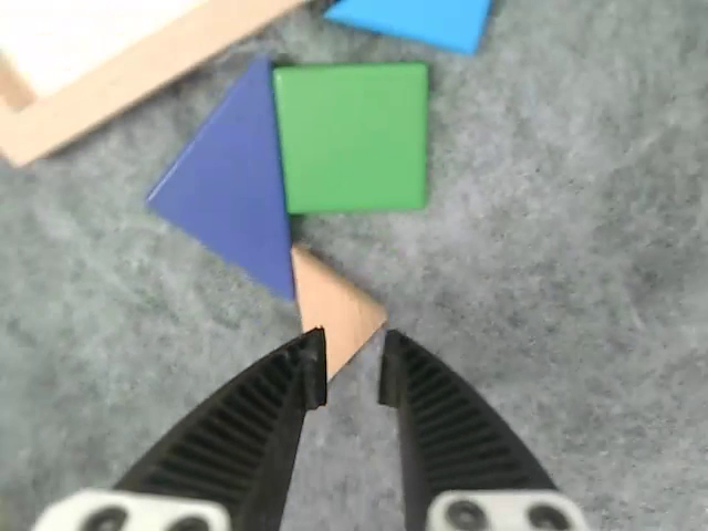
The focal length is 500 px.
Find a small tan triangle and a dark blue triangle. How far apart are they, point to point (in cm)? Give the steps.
Small tan triangle: pixel (333, 304), depth ≈ 14.1 cm
Dark blue triangle: pixel (233, 194), depth ≈ 12.6 cm
Difference across the image ≈ 3.8 cm
Depth difference = 14.1 - 12.6 = 1.5 cm
Straight-line distance = √(difference across the image² + depth difference²) = √(3.8² + 1.5²) = 4.1 cm
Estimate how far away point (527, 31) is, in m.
0.117
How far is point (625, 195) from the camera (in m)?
0.134
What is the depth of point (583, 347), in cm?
15.4
